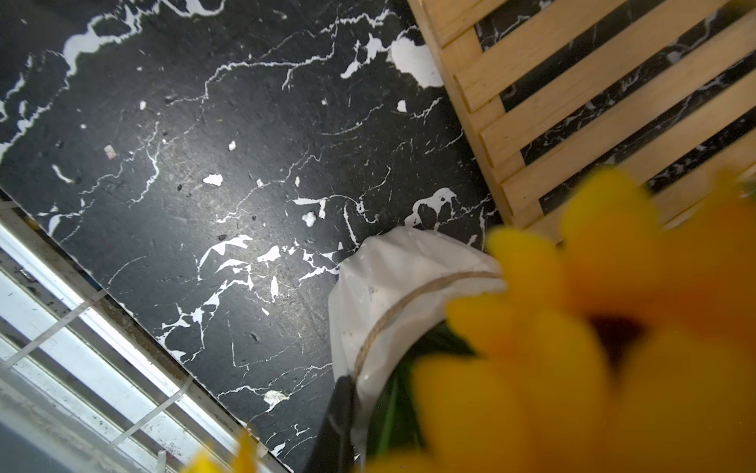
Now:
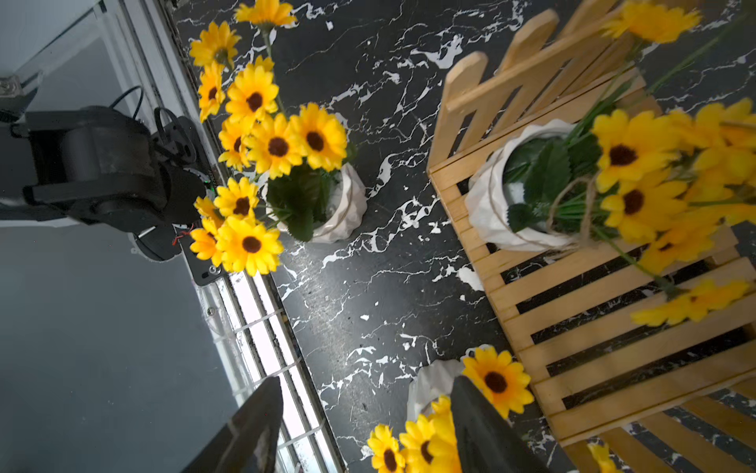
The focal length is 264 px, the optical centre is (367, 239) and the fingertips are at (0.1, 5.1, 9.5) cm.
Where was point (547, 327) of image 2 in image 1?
[549, 128]
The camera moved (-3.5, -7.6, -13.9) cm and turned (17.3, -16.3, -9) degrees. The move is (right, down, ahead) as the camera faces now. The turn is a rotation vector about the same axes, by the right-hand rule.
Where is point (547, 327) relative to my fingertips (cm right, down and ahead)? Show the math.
Match in image 1: (549, 128)
Lens distortion: small
Without the rotation = (549, 128) rotated by (-17.3, 16.3, 9) degrees = (684, 237)
Shift in x = 684 - 547 = 137 px
Pixels from centre = 684 - 367 = 317 px
Depth = (focal length · move right - pixels from centre · move ahead) / shift = (264 · (-3.5) - 317 · (-13.9)) / 137 = (-924 - (-4406.3)) / 137 = 3482.3 / 137 = 25.4 cm
Right of the camera ≈ 17.4 cm
Down from the camera ≈ 7.9 cm
Offset = (right, down, depth) - fingertips = (17.4, 7.9, 25.4) - (0.1, 5.1, 9.5) = (17.3, 2.8, 15.9) cm
Between the fingers? no
